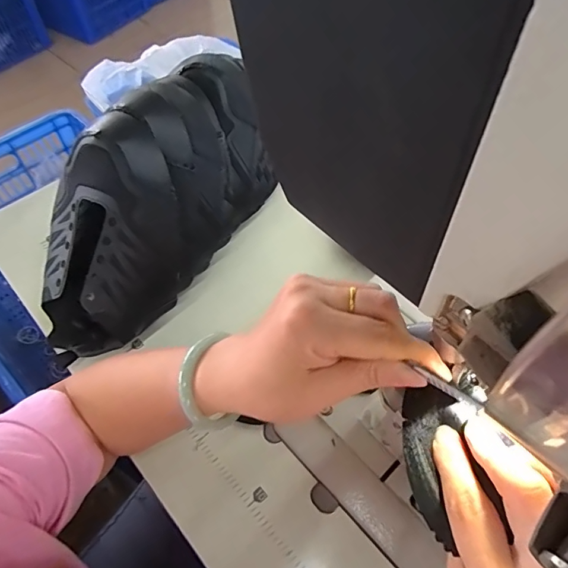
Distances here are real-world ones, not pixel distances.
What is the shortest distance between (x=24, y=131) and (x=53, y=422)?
2.665 feet

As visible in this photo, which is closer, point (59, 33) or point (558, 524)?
point (558, 524)

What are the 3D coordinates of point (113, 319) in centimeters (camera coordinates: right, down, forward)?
(-16.5, 3.4, 42.7)

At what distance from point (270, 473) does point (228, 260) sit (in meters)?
0.247

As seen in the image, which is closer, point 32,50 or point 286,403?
point 286,403

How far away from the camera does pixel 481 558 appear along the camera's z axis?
0.608ft

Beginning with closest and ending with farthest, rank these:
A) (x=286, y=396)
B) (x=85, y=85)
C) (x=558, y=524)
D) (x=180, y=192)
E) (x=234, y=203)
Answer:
(x=558, y=524), (x=286, y=396), (x=180, y=192), (x=234, y=203), (x=85, y=85)

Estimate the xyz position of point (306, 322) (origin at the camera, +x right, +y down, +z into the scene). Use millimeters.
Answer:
(11, 19, 214)

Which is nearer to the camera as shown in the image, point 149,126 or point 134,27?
point 149,126

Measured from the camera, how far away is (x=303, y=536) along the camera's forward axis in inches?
14.61

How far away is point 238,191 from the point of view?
1.633 feet

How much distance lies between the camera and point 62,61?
6.898ft

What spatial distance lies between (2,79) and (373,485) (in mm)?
2433

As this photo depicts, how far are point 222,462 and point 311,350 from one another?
0.237 metres

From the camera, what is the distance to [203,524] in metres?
0.376

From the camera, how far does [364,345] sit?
0.216m

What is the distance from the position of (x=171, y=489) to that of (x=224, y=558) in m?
0.073

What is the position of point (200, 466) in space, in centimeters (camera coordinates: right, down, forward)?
(-7.6, 16.6, 40.1)

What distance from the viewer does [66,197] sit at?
0.423 metres

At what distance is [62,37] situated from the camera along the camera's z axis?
2.197m

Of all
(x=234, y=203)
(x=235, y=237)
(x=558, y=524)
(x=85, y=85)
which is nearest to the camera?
(x=558, y=524)

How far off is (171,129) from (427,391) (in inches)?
12.97

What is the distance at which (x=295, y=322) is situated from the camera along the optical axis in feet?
0.705
